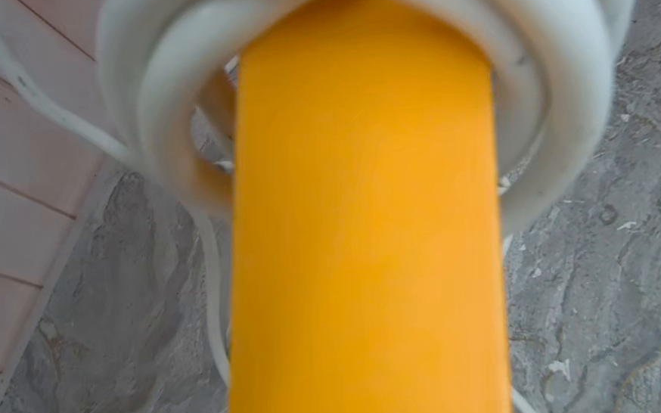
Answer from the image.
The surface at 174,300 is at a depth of 0.44 meters.
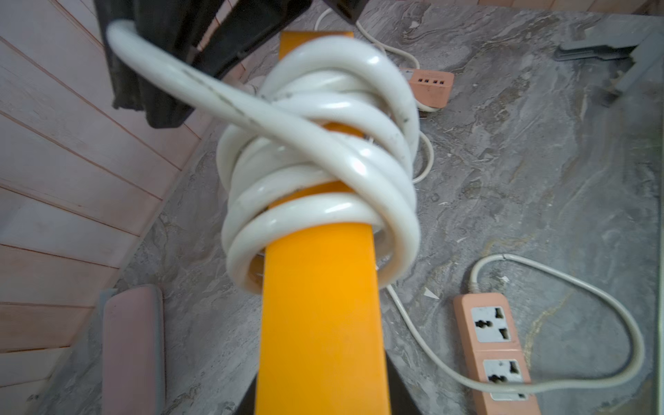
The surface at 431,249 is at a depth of 0.32 meters.
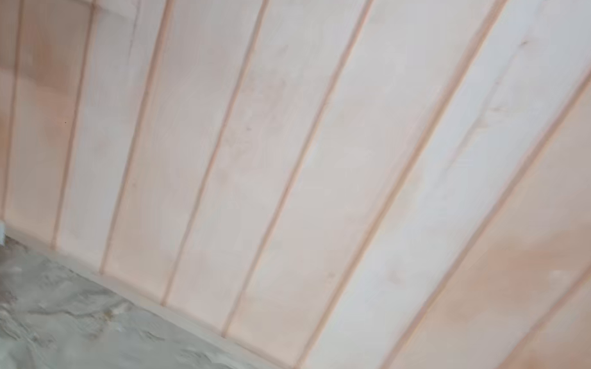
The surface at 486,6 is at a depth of 0.35 meters.
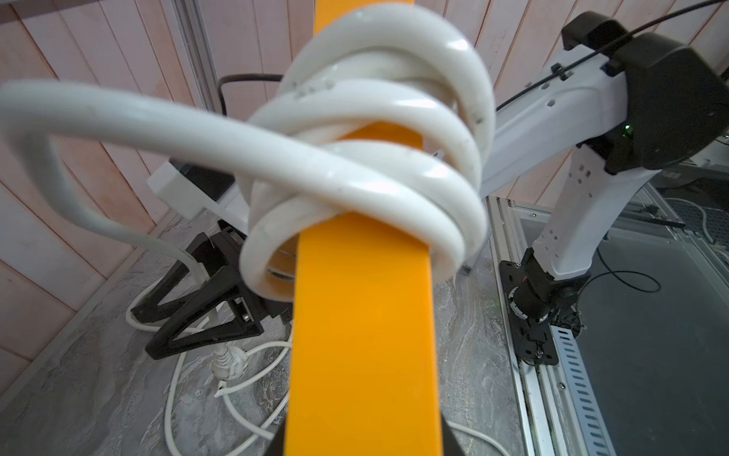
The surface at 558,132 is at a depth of 0.23 meters.
